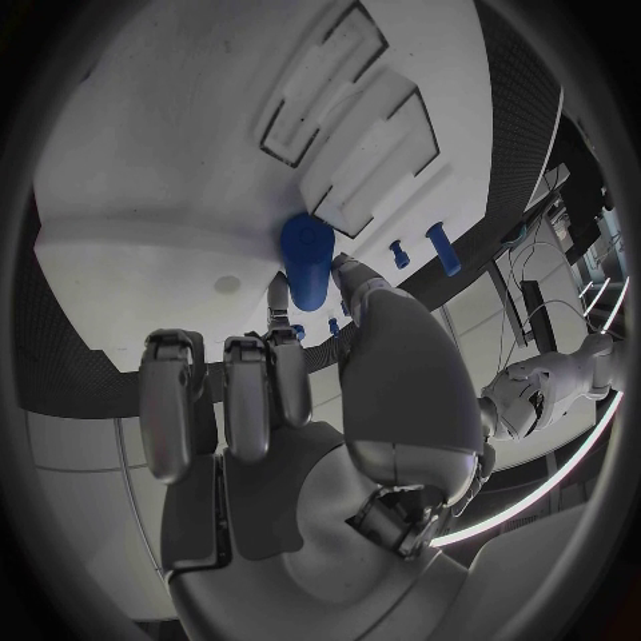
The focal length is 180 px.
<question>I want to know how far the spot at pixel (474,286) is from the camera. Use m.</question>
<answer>0.921 meters, roughly.</answer>
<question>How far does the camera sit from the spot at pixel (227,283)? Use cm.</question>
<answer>That's 12.4 centimeters.</answer>
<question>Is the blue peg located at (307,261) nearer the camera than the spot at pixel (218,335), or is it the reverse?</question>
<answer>That's the blue peg located at (307,261).</answer>
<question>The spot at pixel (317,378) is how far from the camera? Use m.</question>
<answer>1.404 meters or so.</answer>
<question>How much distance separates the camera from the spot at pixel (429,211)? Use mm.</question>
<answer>Roughly 134 millimeters from the viewpoint.</answer>
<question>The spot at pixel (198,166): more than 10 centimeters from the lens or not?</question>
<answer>no</answer>
